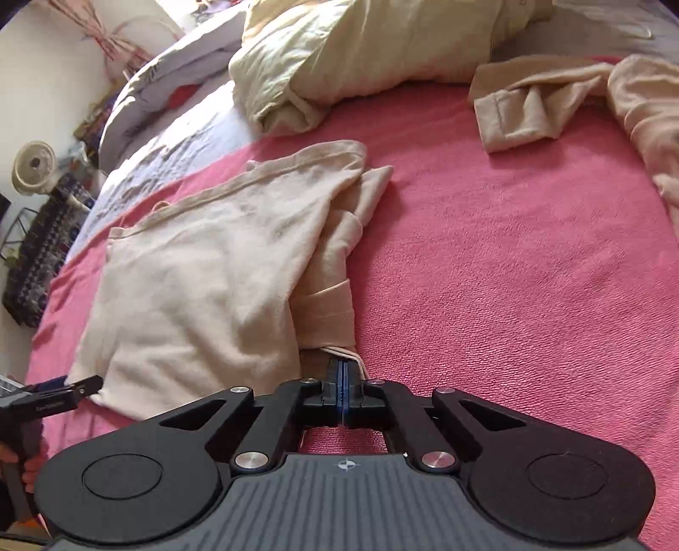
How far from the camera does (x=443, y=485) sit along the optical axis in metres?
0.049

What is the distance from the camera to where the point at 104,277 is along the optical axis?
0.342 meters

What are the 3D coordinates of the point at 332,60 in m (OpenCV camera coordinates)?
(-0.014, -0.232, 0.255)

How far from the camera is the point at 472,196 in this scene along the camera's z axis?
190mm

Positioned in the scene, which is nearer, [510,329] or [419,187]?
[510,329]

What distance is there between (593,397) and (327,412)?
4.65 inches

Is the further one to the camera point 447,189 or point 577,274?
point 447,189

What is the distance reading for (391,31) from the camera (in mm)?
228

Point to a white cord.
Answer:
(354, 358)

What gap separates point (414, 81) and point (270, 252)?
0.244 m

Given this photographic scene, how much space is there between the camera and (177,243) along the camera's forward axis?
29.0 centimetres

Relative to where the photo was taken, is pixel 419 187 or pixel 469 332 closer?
pixel 469 332

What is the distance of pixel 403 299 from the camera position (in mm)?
175

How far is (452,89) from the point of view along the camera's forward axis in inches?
9.97

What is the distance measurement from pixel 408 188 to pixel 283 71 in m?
0.241

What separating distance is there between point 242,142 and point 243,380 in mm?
337

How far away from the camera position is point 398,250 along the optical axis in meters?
0.193

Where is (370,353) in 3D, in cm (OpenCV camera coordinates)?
(1.3, 3.2, 16.6)
